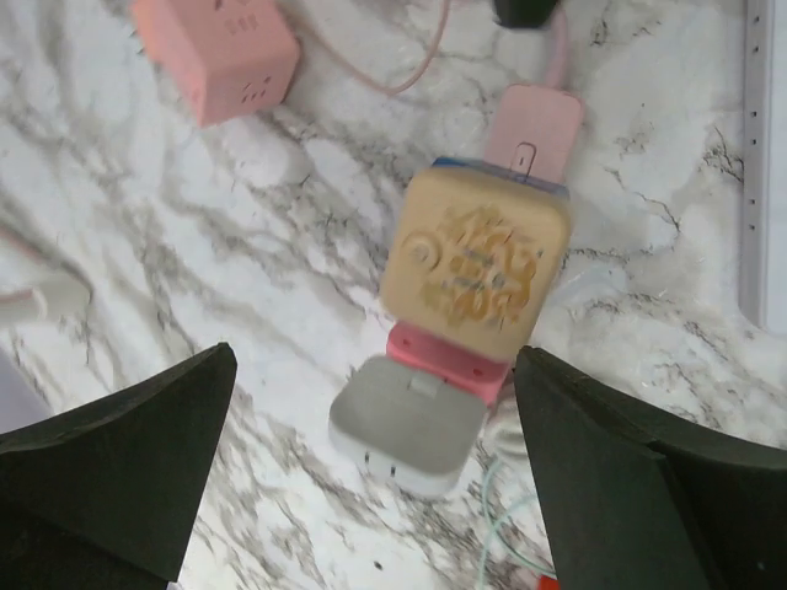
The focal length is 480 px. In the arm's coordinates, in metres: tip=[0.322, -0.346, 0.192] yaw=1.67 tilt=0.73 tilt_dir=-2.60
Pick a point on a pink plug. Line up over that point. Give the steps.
Pink plug: pixel (230, 52)
Spot straight below the gripper: (411, 332)
Offset right in the image ≈ -0.126 m
Offset up in the image ≈ 0.125 m
Image right, in the arm's axes = (cos(yaw), sin(yaw)) = (cos(1.67), sin(1.67)) = (-0.099, 0.995)
Image up, in the arm's axes = (-sin(yaw), cos(yaw)) = (-0.995, -0.099)
Move = offset right * image right + offset up * image up = -0.126 * (-0.099, 0.995) + 0.125 * (-0.995, -0.099) = (-0.112, -0.138) m
Target = tip + move = (0.322, -0.346) + (-0.112, -0.138) = (0.210, -0.484) m
Distance to move = sqrt((-0.112)^2 + (-0.138)^2) = 0.178 m
Lined up already (within 0.02 m)? 0.178 >= 0.02, so no
